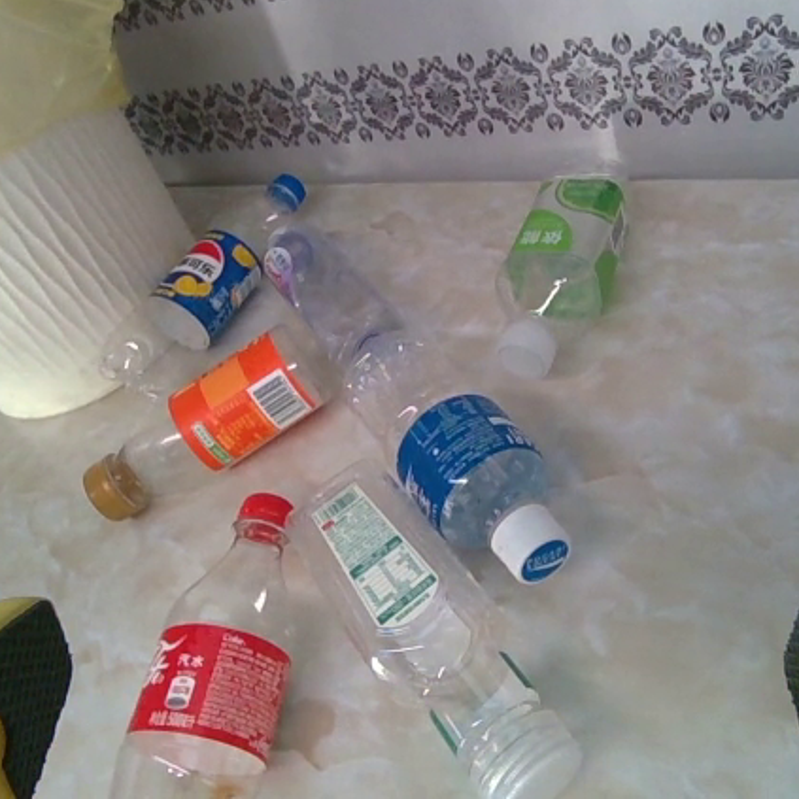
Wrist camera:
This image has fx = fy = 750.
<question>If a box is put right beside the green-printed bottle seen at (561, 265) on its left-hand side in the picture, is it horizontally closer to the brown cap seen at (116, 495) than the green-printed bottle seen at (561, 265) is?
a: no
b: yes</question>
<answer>b</answer>
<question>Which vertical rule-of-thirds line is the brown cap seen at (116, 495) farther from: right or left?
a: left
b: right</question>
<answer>b</answer>
